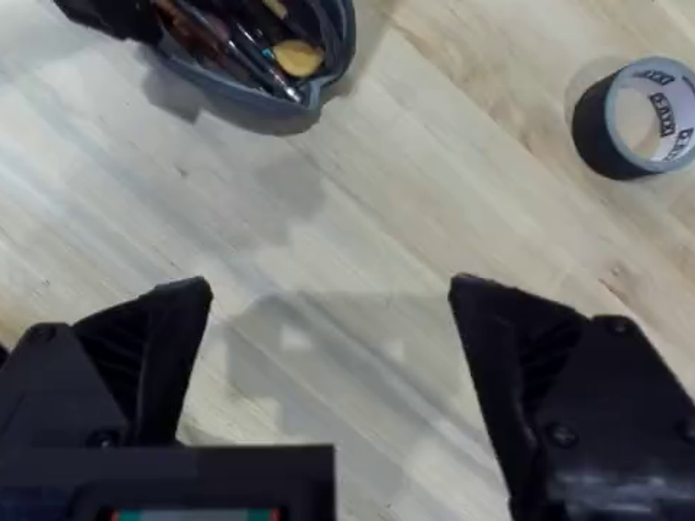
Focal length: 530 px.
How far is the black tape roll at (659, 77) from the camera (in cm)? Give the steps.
Actual span ≈ 8.9 cm
Edges: (624, 67), (659, 173)
Span in pixels = sqrt((659 - 624)^2 + (173 - 67)^2) = 112 px
Distance from the camera = focal length * actual span / span in pixels = 530 * 8.9 / 112 = 42.1 cm
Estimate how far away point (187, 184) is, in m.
0.44
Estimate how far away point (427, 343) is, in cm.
45.3
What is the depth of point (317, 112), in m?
0.45
